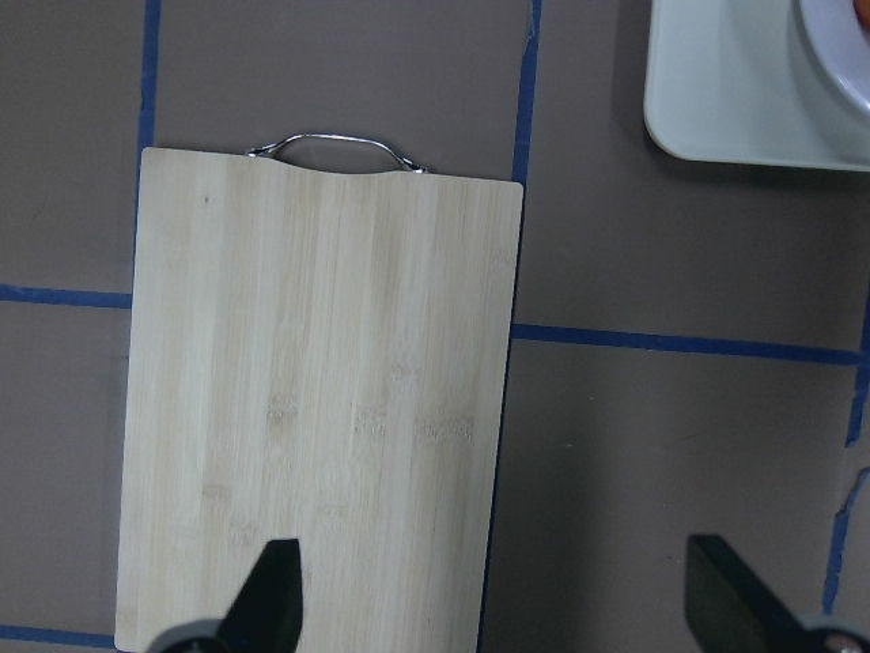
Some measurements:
(1) right shift needed to reach the metal handle? (Y/N)
Solution: N
(2) For alignment with the round plate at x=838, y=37, is a rightward move of the end effector required? (Y/N)
Solution: Y
(3) sideways + vertical offset from gripper axis to the wooden cutting board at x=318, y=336
Solution: left: 89 mm; up: 27 mm
(4) What is the distance between the camera and the round plate?
Solution: approximately 386 mm
(5) On the wrist camera, does the arm need to shift up or down to be pointed dead at the round plate?
Solution: up
(6) Report the distance the metal handle lies ahead of the fingertips along the gripper's heading.
Solution: approximately 253 mm
